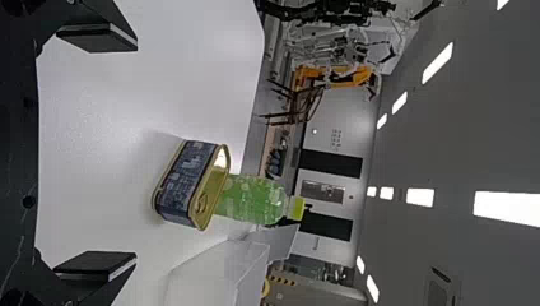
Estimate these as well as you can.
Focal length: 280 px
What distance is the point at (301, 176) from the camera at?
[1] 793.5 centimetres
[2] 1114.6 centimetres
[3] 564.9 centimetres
2
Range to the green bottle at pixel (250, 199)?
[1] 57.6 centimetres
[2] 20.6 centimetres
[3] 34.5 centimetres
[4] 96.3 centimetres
3
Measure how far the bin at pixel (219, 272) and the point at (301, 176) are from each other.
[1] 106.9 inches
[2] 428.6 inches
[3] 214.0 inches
2
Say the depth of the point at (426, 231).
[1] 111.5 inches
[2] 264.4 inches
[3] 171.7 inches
3
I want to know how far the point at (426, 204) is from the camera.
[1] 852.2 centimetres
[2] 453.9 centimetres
2
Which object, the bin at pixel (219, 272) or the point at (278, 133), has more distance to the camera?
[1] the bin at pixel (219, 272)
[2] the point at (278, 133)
2
